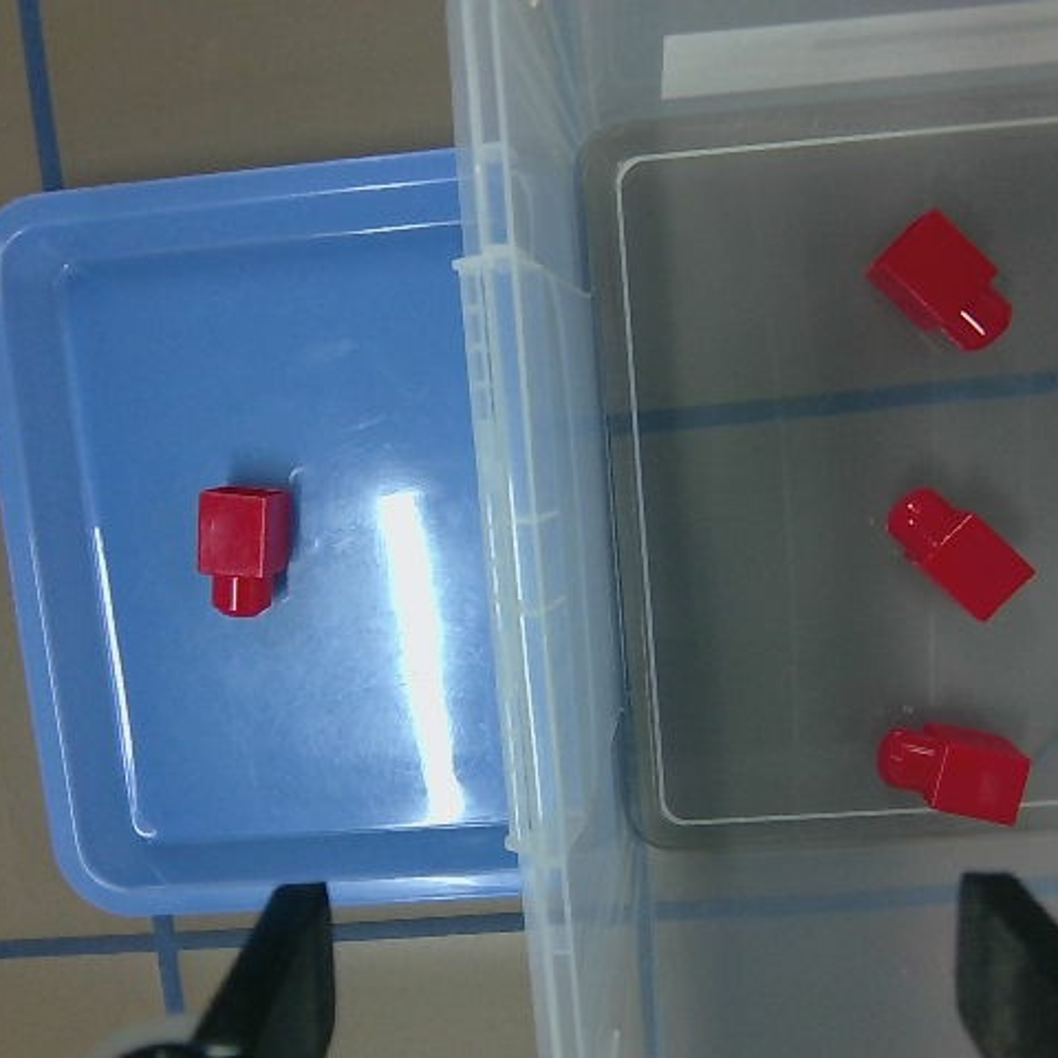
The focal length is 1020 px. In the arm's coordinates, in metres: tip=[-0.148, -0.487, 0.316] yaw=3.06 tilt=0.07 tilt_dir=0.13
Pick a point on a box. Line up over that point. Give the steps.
Box: pixel (708, 408)
Spot straight below the gripper: (633, 574)
Offset right in the picture ≈ 0.034 m
Offset up in the picture ≈ 0.076 m
Picture right, in the arm's axes = (cos(yaw), sin(yaw)) = (cos(3.06), sin(3.06)) = (-0.997, 0.082)
Picture up, in the arm's axes = (-sin(yaw), cos(yaw)) = (-0.082, -0.997)
Move = offset right × picture right + offset up × picture up = 0.034 × (-0.997, 0.082) + 0.076 × (-0.082, -0.997) = (-0.040, -0.073) m
Target = tip + move = (-0.148, -0.487) + (-0.040, -0.073) = (-0.188, -0.560) m
Distance to move = √((-0.040)² + (-0.073)²) = 0.083 m
Lined up before the move (within 0.02 m)? 0.083 ≥ 0.02, so no
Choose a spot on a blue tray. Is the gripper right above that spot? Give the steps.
Blue tray: pixel (236, 329)
Spot straight below the gripper: (633, 574)
Offset right in the picture ≈ -0.184 m
Offset up in the picture ≈ 0.115 m
Picture right, in the arm's axes = (cos(yaw), sin(yaw)) = (cos(3.06), sin(3.06)) = (-0.997, 0.082)
Picture up, in the arm's axes = (-sin(yaw), cos(yaw)) = (-0.082, -0.997)
Move = offset right × picture right + offset up × picture up = -0.184 × (-0.997, 0.082) + 0.115 × (-0.082, -0.997) = (0.174, -0.130) m
Target = tip + move = (-0.148, -0.487) + (0.174, -0.130) = (0.026, -0.617) m
Distance to move = √(0.174² + (-0.130)²) = 0.217 m
Lined up (within 0.02 m)? 0.217 ≥ 0.02, so no
